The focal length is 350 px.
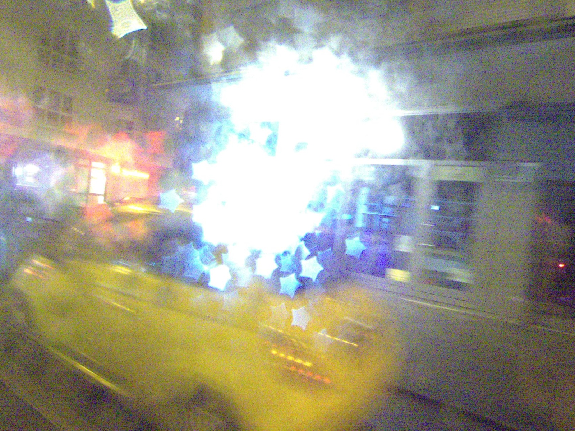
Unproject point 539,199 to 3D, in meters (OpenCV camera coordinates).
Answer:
(3.97, -0.23, 5.34)

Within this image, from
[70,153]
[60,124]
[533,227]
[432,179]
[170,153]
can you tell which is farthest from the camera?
[170,153]

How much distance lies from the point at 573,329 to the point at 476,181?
2599 mm

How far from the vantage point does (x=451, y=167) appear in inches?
241

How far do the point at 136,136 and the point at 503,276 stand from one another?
6.33 meters

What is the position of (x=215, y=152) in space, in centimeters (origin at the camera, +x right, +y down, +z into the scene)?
(-188, -158, 948)

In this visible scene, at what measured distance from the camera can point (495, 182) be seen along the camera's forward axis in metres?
5.72

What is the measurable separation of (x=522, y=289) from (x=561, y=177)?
5.82ft

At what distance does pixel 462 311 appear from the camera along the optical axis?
19.3ft

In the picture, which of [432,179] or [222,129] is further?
[222,129]

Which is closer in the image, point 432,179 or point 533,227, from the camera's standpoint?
point 533,227

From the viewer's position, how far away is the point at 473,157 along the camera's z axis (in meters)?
5.86

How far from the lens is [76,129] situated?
19539mm

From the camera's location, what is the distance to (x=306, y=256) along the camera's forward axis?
2.26 meters

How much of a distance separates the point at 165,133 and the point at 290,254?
2376cm

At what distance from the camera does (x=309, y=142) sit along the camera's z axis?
7.81m

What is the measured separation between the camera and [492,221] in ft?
18.9

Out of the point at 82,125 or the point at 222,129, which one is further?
the point at 82,125

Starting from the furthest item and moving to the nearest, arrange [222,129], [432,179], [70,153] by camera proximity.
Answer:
[70,153] → [222,129] → [432,179]

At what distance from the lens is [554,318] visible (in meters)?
5.19

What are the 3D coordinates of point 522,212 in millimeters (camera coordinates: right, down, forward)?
(3798, -51, 5497)

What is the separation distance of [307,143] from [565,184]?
15.8ft

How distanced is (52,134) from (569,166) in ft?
69.5
